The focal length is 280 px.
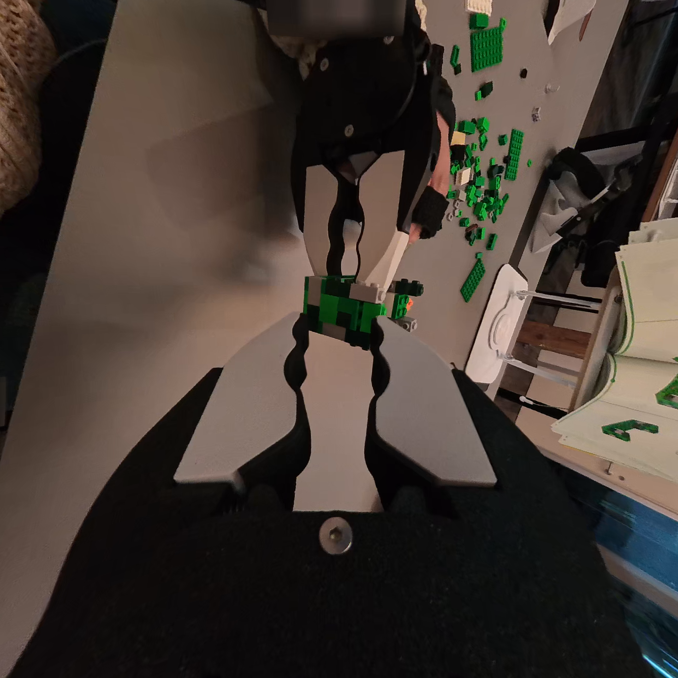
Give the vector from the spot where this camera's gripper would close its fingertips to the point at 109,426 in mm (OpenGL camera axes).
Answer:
(-158, -70, -52)

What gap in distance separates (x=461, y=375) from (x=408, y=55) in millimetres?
156

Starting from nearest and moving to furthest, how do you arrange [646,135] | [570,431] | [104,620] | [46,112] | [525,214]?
[104,620] < [46,112] < [570,431] < [525,214] < [646,135]

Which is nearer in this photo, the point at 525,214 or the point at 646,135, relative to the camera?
the point at 525,214

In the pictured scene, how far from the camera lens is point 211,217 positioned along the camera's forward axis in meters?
0.201

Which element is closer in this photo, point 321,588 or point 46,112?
point 321,588

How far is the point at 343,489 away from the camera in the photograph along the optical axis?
1.272ft

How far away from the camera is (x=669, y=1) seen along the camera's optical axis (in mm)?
2584

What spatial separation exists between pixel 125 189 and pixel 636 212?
2.093m

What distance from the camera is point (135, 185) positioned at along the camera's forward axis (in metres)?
0.171

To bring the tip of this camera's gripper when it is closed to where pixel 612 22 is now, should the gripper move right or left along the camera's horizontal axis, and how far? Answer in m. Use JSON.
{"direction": "right", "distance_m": 0.580}

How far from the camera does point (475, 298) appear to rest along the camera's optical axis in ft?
1.591

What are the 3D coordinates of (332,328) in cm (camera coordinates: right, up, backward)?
(-0.4, 0.6, -16.1)

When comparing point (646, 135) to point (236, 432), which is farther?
point (646, 135)

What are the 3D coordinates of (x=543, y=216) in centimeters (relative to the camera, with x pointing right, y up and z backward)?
(39.1, 23.4, -54.5)

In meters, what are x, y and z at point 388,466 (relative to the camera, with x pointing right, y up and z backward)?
(0.012, -0.032, -0.070)

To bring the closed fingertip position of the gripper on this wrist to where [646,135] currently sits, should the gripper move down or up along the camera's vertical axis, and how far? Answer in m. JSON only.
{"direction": "up", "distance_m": 1.168}

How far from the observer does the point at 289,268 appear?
0.823ft

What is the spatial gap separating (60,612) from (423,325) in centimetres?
40.1

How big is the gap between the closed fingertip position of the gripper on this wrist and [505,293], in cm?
51.7

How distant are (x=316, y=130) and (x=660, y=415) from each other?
1.842ft

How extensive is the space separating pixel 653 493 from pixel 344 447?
152.58 inches

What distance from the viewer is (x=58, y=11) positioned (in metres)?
0.208

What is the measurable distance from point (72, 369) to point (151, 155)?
140 millimetres

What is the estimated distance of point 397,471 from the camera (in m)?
0.068

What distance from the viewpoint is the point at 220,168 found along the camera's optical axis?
197mm

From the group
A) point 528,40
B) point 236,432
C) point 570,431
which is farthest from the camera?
point 570,431
